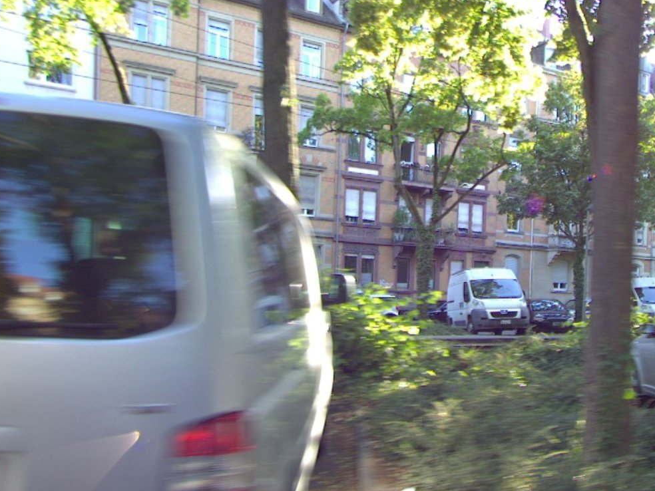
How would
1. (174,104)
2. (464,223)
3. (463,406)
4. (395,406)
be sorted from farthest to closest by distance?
(464,223), (395,406), (463,406), (174,104)

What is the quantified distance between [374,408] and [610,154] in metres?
3.30

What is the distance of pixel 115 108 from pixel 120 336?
596 millimetres

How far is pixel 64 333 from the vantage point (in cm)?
166

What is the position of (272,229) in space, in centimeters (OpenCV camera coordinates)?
(-23, -6, 285)

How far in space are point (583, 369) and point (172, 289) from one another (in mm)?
2884

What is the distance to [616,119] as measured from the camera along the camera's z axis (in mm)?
3745

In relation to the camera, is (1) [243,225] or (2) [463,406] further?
(2) [463,406]

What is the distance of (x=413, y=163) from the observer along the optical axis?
127ft

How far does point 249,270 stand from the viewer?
206cm

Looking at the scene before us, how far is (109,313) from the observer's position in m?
1.66

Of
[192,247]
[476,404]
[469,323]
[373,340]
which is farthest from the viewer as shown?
[469,323]

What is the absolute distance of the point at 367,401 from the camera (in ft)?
21.8

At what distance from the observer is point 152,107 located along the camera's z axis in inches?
79.1

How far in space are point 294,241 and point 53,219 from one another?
2211 mm

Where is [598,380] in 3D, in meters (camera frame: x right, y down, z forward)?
(1.58, 0.75, 3.68)

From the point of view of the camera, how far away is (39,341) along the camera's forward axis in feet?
5.30

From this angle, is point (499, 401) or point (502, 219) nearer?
point (499, 401)

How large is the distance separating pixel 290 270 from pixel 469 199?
130 feet

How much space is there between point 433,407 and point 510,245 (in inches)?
1560

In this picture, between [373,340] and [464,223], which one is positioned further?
[464,223]

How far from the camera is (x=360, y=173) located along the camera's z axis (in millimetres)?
38061

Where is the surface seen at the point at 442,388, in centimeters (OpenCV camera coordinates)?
(111, 132, 618)
